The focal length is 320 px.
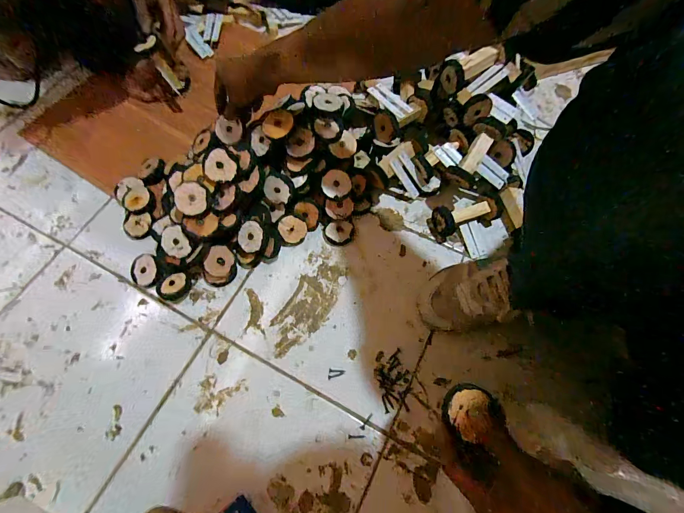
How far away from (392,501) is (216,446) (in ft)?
0.800

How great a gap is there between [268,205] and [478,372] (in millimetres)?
408

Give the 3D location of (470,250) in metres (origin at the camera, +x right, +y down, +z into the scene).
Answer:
(0.221, -0.011, 0.553)

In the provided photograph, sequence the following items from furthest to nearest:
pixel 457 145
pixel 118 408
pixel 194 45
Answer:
pixel 194 45, pixel 457 145, pixel 118 408

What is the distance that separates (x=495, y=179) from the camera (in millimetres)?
538

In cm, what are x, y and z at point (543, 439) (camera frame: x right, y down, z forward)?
(21.9, 19.9, 35.0)

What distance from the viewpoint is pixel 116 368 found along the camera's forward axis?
1.557 ft

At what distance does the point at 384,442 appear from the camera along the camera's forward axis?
0.441m

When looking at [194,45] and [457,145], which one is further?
[194,45]

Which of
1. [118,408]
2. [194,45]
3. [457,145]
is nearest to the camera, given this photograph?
[118,408]

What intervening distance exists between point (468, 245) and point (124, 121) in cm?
70.1

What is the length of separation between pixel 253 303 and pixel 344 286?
0.148 m

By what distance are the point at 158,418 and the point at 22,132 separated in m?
0.608

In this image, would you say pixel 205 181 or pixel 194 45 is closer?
pixel 205 181

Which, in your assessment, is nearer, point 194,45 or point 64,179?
point 64,179

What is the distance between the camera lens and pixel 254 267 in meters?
0.529

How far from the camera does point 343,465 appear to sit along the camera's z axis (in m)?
0.433

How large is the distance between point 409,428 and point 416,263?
0.246 metres

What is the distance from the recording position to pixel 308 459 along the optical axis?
1.432 ft

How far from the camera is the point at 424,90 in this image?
1.784 ft

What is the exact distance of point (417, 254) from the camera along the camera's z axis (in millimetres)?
545

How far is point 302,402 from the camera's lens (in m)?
0.460

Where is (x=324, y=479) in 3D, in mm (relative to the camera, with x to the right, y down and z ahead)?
(-24, 294, 426)
